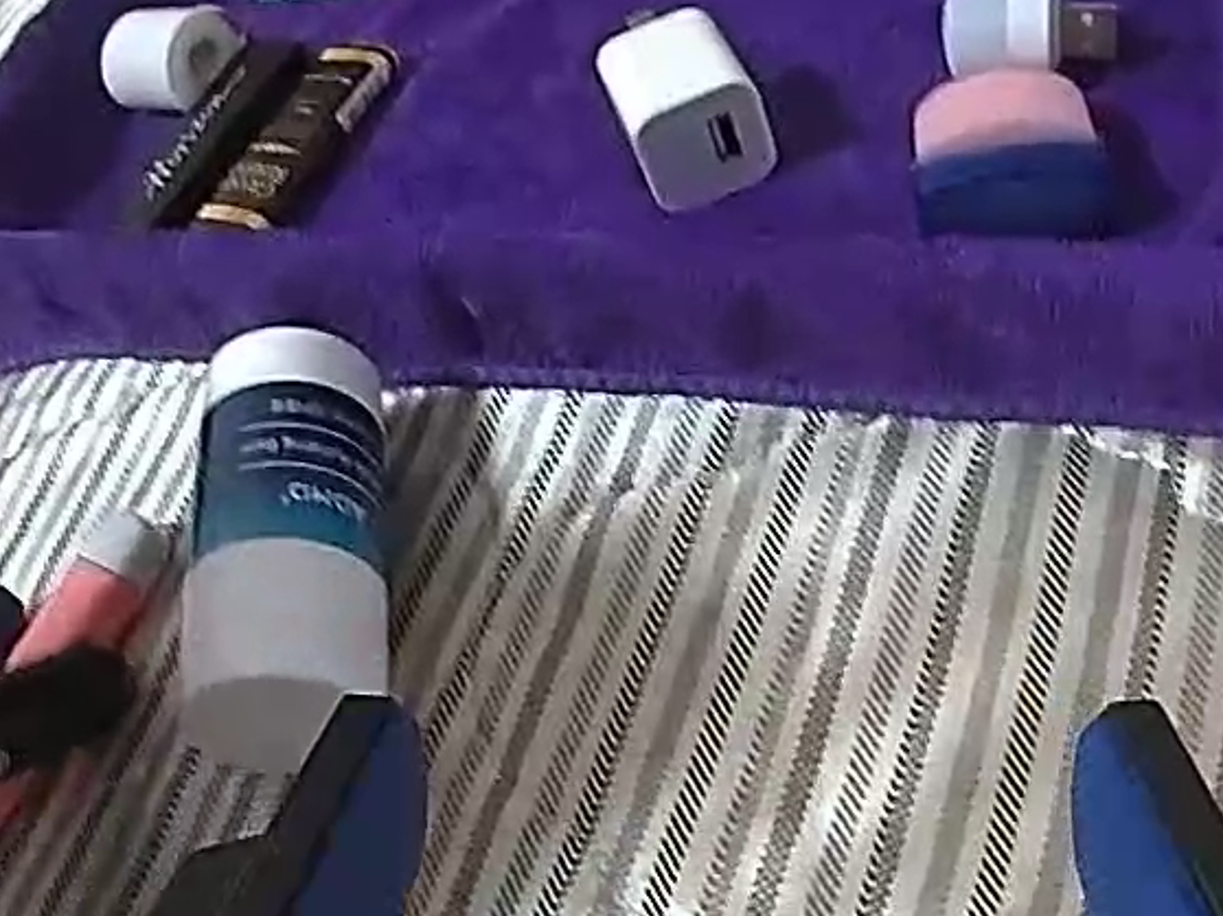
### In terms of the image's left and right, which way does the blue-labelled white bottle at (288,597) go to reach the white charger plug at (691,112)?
right

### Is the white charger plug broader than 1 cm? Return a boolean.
True

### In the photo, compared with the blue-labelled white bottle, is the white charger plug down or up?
up

